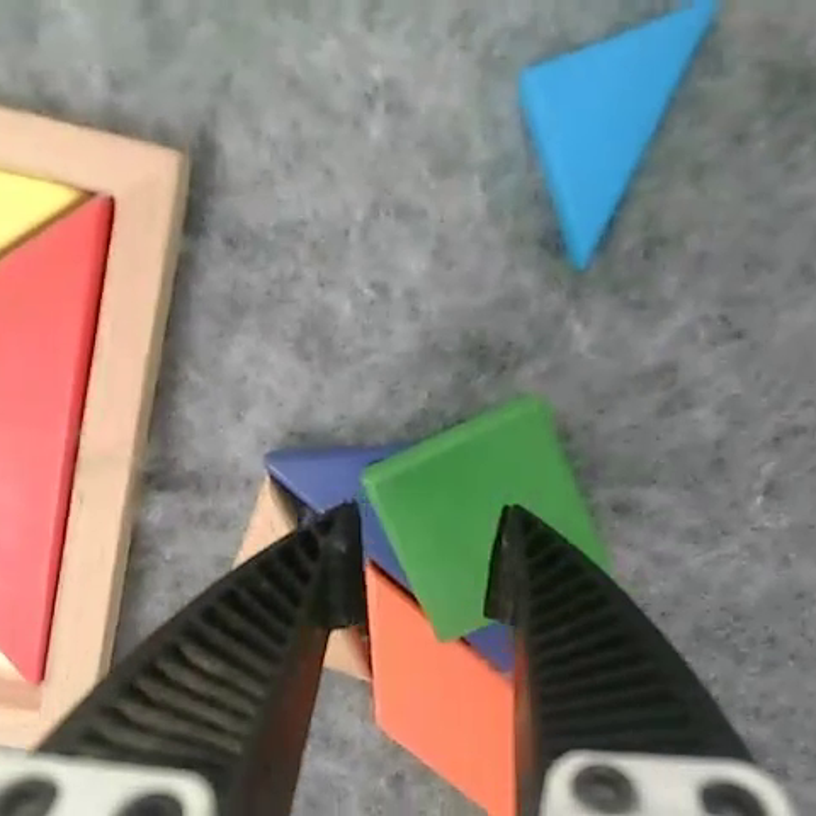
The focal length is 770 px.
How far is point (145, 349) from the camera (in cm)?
13.7
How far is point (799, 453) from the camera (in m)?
0.155
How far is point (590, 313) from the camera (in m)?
0.147
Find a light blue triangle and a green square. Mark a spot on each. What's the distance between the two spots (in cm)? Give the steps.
Light blue triangle: pixel (611, 106), depth ~ 13.1 cm
Green square: pixel (483, 502), depth ~ 14.2 cm
Difference in the image plane ~ 7.1 cm
Depth difference = 14.2 - 13.1 = 1.1 cm
Distance = sqrt(difference in the image plane**2 + depth difference**2) = sqrt(7.1**2 + 1.1**2) = 7.2 cm
